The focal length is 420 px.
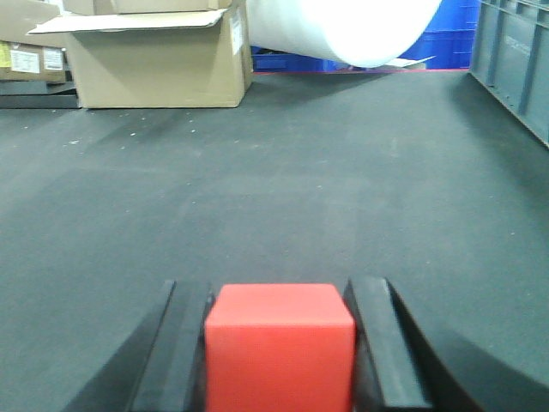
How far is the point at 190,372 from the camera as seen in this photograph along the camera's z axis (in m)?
0.075

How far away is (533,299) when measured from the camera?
1.540ft

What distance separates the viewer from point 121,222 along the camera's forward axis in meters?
0.675

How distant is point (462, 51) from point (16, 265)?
1444 millimetres

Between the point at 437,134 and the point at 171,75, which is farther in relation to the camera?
the point at 171,75

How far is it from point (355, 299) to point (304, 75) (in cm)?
130.8

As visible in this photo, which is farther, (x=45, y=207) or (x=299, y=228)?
(x=45, y=207)

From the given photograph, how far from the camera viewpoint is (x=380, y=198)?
2.218 feet

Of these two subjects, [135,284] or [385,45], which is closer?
[135,284]

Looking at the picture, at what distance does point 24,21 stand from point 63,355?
0.927 metres

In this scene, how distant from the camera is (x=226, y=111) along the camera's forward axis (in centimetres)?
111.1

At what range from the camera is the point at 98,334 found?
0.475 metres

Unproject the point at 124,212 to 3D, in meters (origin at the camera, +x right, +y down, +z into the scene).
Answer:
(-0.245, 0.034, 0.700)

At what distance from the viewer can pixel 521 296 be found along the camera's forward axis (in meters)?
0.475

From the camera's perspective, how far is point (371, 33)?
1127mm

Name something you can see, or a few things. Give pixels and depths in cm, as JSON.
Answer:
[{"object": "red magnetic block", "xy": [280, 361], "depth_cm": 9.1}, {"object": "box", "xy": [155, 64], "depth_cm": 107.8}]

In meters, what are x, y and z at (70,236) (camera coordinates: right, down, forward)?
(-0.310, 0.068, 0.654)
